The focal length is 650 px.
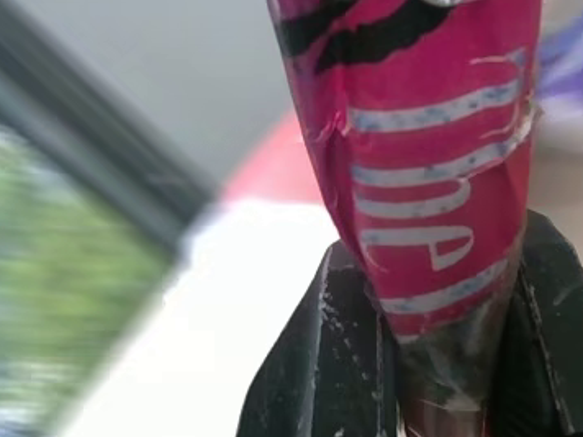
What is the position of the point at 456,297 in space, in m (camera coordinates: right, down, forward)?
(0.016, 0.007, 0.060)

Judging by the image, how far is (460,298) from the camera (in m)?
0.060

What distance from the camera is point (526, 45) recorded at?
51 millimetres

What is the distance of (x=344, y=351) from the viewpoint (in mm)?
65

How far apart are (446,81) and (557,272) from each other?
0.091 feet

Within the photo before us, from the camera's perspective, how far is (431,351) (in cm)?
6.4

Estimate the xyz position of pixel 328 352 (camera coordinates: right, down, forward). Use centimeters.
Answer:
(0.4, 1.3, 6.5)

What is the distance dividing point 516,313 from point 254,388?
0.088ft

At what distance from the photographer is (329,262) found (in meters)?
0.070

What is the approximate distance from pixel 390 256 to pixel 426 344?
11mm

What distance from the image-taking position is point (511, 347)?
0.063 meters

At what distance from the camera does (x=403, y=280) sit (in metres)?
0.059

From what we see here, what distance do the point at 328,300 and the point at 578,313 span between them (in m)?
0.025

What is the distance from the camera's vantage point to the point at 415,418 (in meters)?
0.070

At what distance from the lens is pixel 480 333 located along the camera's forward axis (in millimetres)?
63

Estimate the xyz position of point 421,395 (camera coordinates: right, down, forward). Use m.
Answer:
(0.014, 0.019, 0.067)

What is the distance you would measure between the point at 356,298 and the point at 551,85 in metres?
0.277
